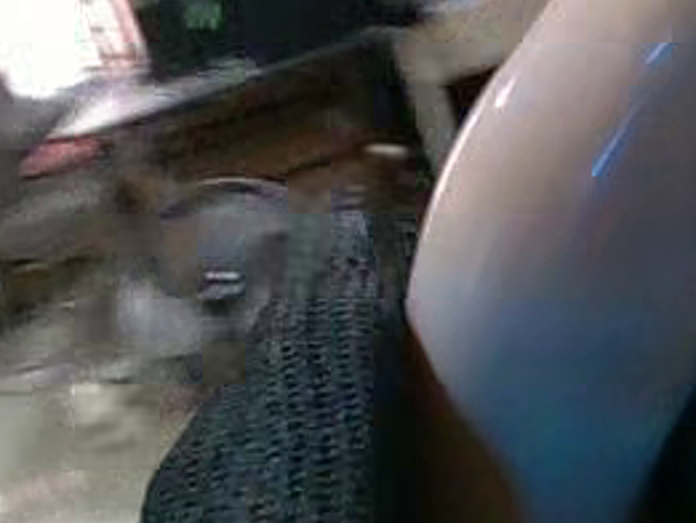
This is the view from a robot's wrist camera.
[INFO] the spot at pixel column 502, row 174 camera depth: 6.9cm
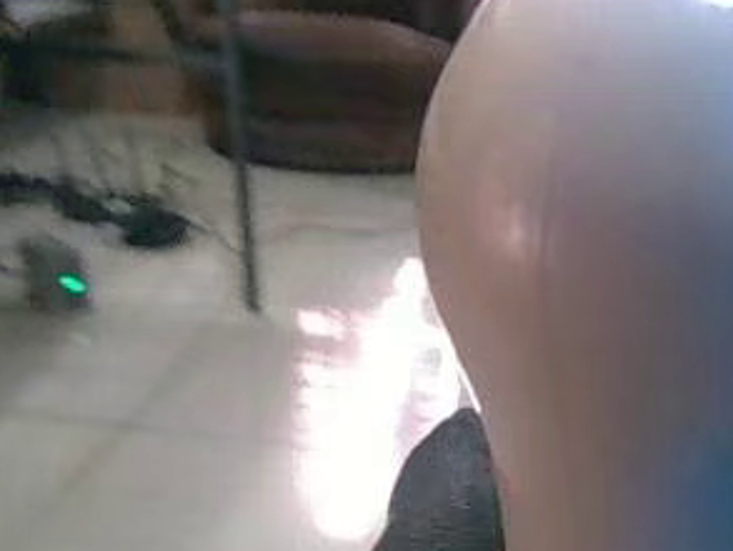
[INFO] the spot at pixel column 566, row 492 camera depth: 5.6cm
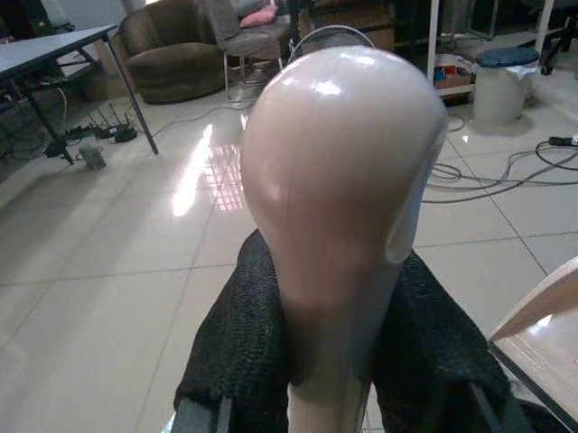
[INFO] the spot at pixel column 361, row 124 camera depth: 5.4cm
